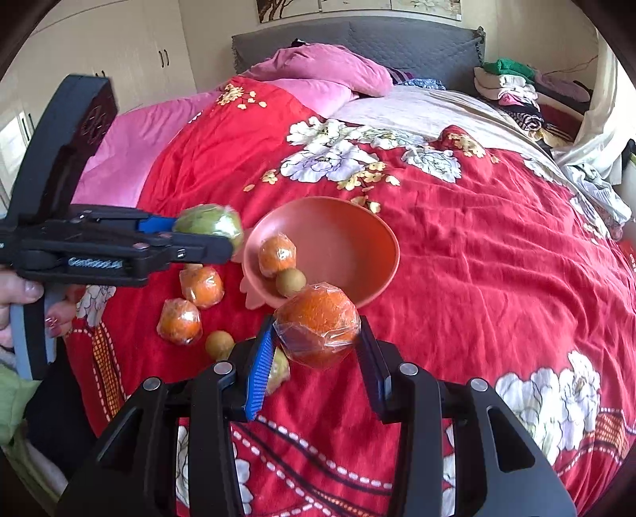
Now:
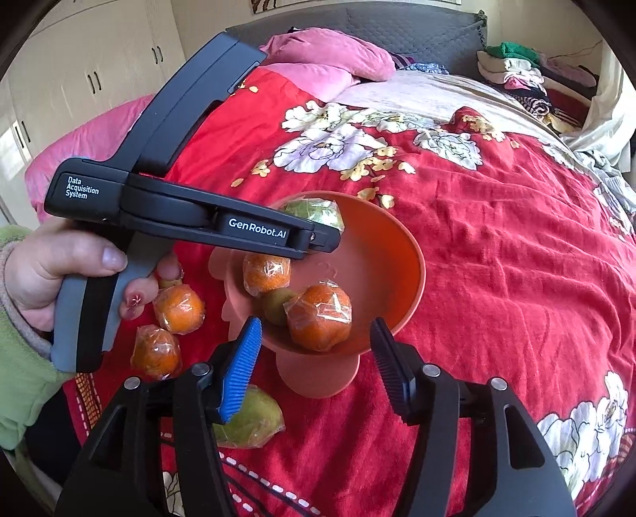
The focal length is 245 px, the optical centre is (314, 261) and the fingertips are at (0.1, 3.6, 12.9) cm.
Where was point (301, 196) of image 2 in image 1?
[304, 201]
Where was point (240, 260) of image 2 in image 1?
[255, 247]
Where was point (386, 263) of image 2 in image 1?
[370, 252]
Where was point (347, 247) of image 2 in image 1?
[340, 238]
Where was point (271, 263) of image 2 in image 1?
[282, 249]
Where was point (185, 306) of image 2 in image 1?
[210, 282]
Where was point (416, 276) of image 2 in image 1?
[392, 259]
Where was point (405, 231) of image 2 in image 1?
[388, 229]
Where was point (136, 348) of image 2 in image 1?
[164, 316]
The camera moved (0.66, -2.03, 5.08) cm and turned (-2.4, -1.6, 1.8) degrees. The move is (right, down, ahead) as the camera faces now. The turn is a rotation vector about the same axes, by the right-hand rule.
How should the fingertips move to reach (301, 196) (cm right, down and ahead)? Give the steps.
Match in image 1: (304, 201)
Lens distortion: small
Corrected for the turn = (304, 201) rotated by (2.4, 1.6, -1.8) degrees = (309, 190)
Parallax in x = 309 - 301 = 8 px, too small to triangulate
Estimated depth ≈ 21.8 cm
Right of the camera ≈ -1.3 cm
Down from the camera ≈ -6.0 cm
From the fingertips = (right, down, depth) - fingertips = (-1.3, -6.0, 21.8) - (0.1, 3.6, 12.9) = (-1.4, -9.6, 8.9) cm
Between the fingers? no
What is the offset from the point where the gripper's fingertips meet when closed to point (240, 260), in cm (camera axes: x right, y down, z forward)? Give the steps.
Match in image 1: (255, 247)
Lens distortion: small
Corrected for the turn = (255, 247) rotated by (2.4, 1.6, -1.8) degrees = (261, 239)
Parallax in x = 261 - 240 = 21 px
Pixels from centre = 261 - 314 = -53 px
Depth = (focal length × move right - pixels from centre × move ahead) / parallax = (245 × 0.66 - (-53) × 5.08) / 21 = (161.7 - (-269.24)) / 21 = 430.94 / 21 = 20.5 cm
Right of the camera ≈ -6.5 cm
Down from the camera ≈ -0.1 cm
From the fingertips = (right, down, depth) - fingertips = (-6.5, -0.1, 20.5) - (0.1, 3.6, 12.9) = (-6.6, -3.7, 7.6) cm
Between the fingers? no
